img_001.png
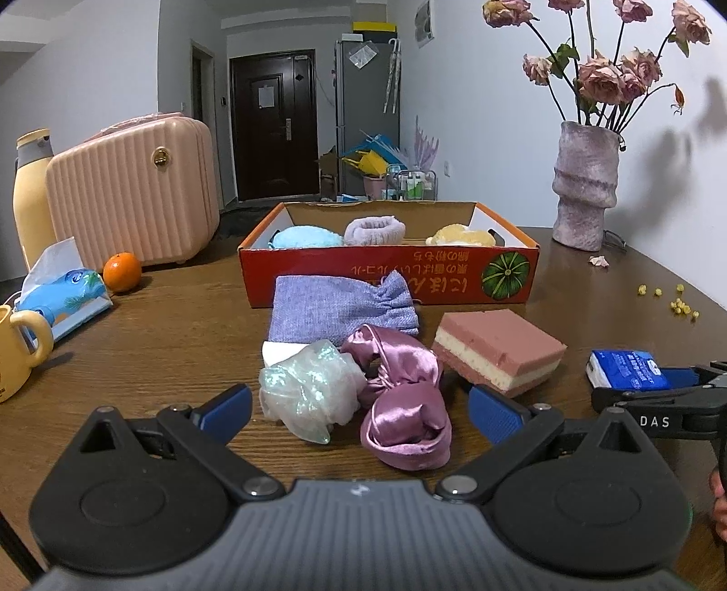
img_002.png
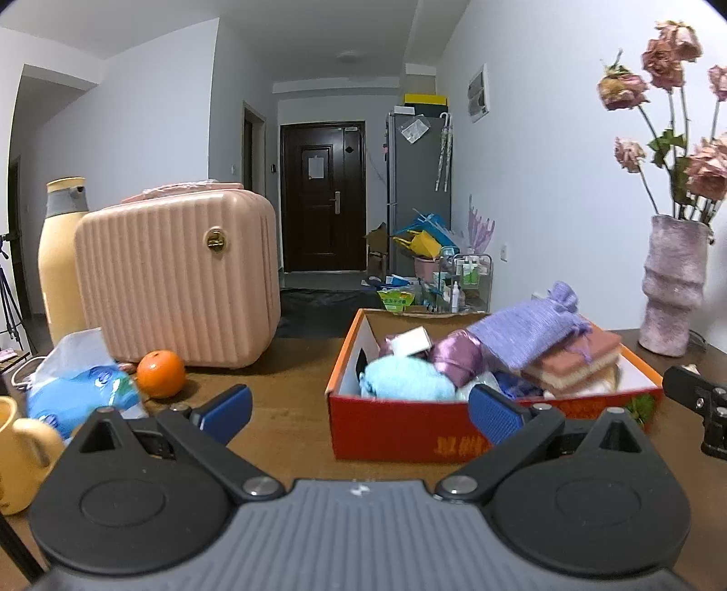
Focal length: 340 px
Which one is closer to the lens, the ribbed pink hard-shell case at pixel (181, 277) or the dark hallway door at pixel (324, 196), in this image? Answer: The closer one is the ribbed pink hard-shell case.
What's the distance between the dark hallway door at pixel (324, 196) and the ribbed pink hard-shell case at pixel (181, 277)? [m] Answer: That's roughly 4.411 m.
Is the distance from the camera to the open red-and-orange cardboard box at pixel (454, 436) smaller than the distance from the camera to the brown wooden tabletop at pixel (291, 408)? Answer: yes
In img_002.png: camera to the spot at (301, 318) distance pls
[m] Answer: It's roughly 1.256 m from the lens.
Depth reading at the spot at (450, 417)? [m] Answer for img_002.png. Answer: Estimated at 0.248 m.
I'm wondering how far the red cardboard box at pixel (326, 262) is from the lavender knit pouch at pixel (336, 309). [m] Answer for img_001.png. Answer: Roughly 0.068 m.
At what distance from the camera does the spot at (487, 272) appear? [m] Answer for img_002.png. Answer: It's roughly 1.936 m from the lens.
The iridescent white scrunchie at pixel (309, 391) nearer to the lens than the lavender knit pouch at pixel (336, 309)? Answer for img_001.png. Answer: yes
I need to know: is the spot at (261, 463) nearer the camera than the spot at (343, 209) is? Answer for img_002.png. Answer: yes
